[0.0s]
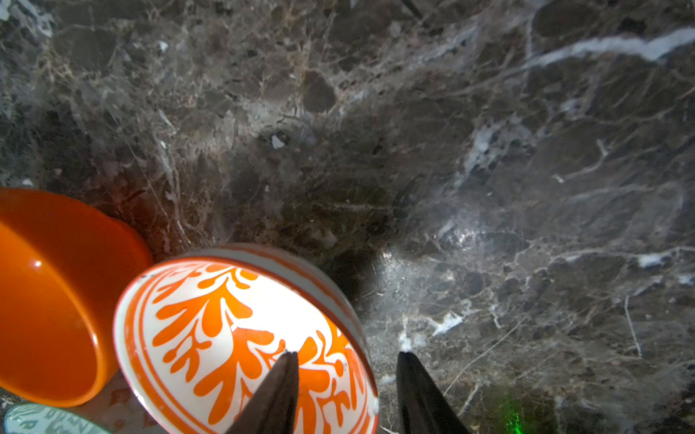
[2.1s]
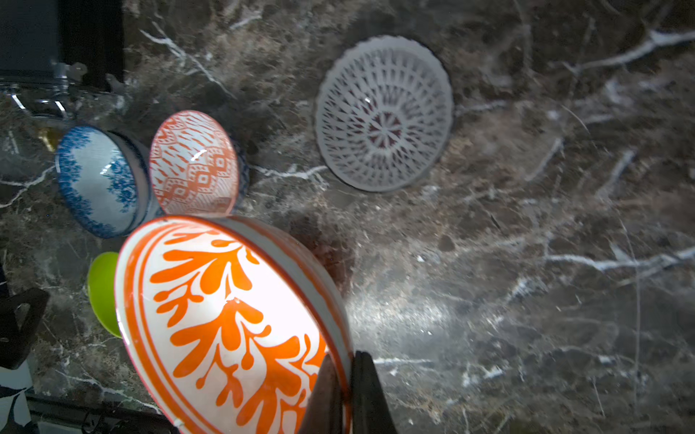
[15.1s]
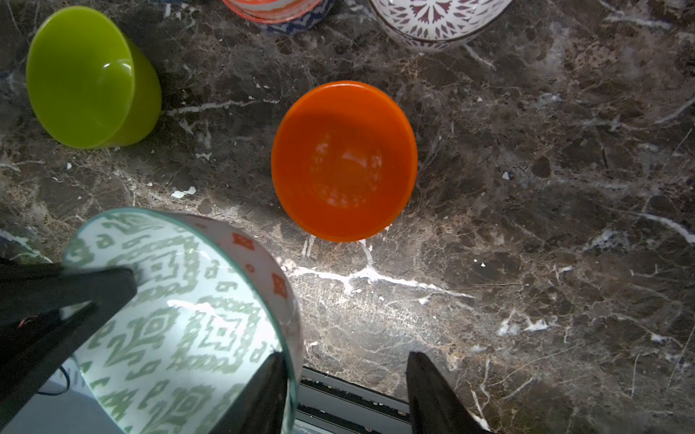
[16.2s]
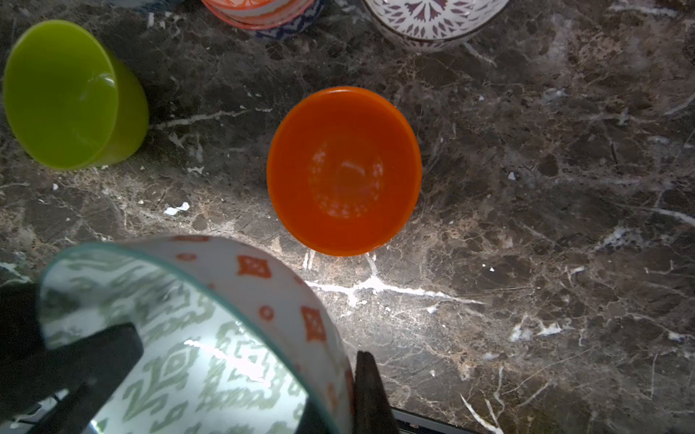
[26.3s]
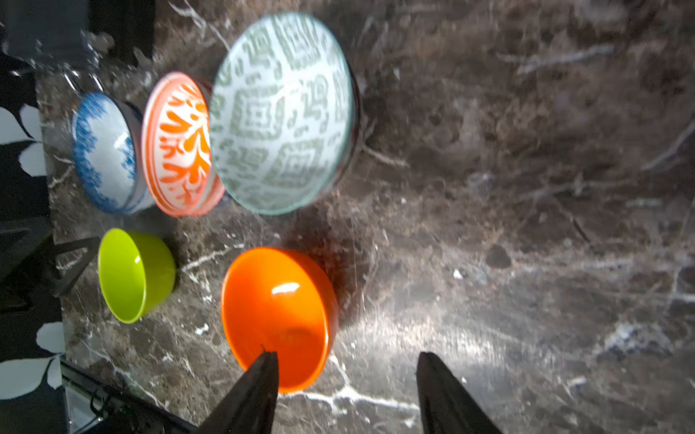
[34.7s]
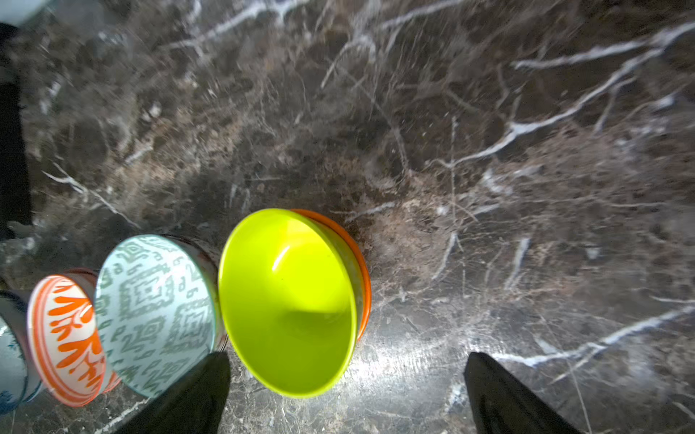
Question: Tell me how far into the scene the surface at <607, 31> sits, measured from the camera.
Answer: Roughly 17.6 cm.

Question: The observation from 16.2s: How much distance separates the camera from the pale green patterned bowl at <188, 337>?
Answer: Roughly 11.4 cm.

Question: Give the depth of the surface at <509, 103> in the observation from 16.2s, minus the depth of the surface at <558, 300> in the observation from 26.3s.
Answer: 4.4 cm.

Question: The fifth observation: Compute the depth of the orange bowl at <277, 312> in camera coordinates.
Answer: Roughly 24.6 cm.

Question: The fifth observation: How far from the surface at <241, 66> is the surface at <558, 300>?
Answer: Roughly 27.3 cm.

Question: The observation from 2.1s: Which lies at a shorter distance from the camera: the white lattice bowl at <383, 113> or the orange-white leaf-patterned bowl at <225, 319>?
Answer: The orange-white leaf-patterned bowl.

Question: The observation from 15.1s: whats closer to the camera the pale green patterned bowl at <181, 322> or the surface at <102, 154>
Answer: The pale green patterned bowl at <181, 322>.

